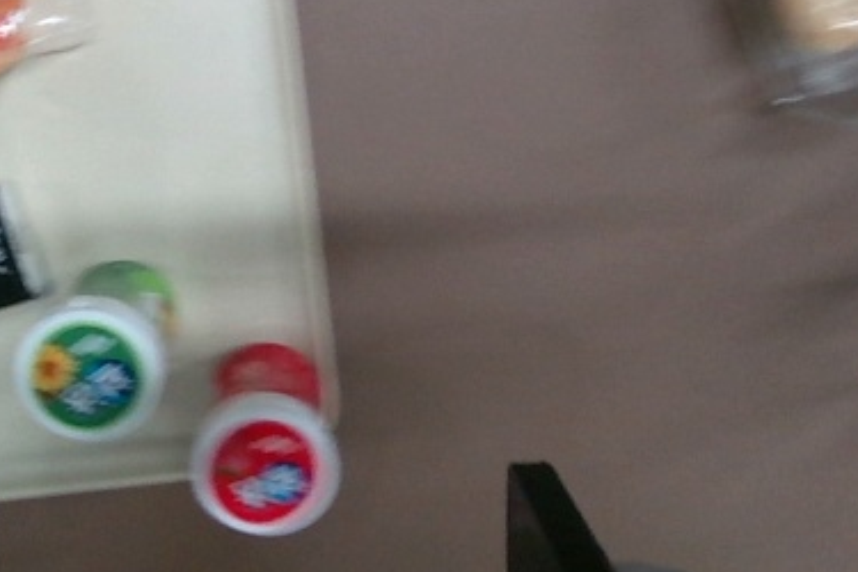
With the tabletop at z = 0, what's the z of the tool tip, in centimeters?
26.6
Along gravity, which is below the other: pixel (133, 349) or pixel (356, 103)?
pixel (356, 103)
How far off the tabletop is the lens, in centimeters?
41.2
